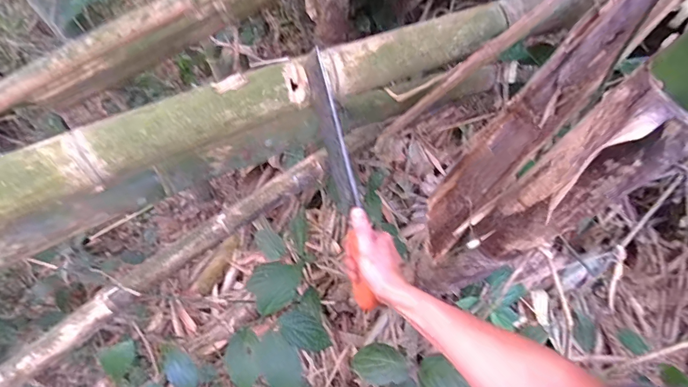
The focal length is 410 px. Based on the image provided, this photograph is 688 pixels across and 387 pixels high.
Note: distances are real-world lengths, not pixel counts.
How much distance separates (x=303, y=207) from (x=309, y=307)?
77.0 centimetres

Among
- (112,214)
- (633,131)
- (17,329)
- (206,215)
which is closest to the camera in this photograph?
(633,131)

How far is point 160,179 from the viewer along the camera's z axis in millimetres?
674

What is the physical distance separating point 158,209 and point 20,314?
0.725 m

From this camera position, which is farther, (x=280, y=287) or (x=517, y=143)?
(x=280, y=287)

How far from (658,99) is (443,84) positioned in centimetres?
32.8

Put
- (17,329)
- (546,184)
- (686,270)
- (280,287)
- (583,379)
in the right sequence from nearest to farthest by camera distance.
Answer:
(583,379), (546,184), (280,287), (686,270), (17,329)

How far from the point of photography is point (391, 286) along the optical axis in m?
0.549

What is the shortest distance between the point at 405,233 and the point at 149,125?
1069mm

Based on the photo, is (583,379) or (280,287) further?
(280,287)

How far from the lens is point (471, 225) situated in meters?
0.608

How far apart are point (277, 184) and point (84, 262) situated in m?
1.005

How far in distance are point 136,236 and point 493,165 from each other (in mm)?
2117

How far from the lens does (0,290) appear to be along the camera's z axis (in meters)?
1.384

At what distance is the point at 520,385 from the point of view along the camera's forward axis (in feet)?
1.395

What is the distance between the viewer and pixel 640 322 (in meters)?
1.101

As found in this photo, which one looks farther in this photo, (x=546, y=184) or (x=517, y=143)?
(x=517, y=143)

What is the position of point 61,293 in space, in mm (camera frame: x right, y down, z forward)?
(-1074, 381, 1546)

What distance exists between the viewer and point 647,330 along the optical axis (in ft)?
3.575

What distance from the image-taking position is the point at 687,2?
85.0 cm

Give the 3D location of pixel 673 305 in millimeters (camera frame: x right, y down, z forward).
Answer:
(898, 304, 1109)

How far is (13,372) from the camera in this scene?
0.959m

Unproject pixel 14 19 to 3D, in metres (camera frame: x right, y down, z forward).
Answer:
(-1.206, -0.636, 1.487)
